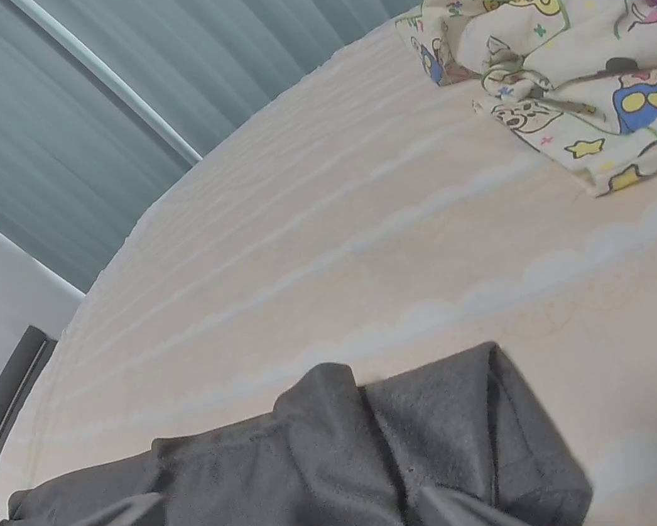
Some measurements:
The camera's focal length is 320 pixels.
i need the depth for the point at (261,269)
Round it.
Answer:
About 27 centimetres from the camera.
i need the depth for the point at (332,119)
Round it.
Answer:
About 46 centimetres from the camera.
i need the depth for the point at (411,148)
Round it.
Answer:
About 26 centimetres from the camera.
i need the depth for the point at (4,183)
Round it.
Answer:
About 146 centimetres from the camera.
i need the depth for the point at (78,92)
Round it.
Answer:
About 127 centimetres from the camera.
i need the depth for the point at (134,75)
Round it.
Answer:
About 127 centimetres from the camera.
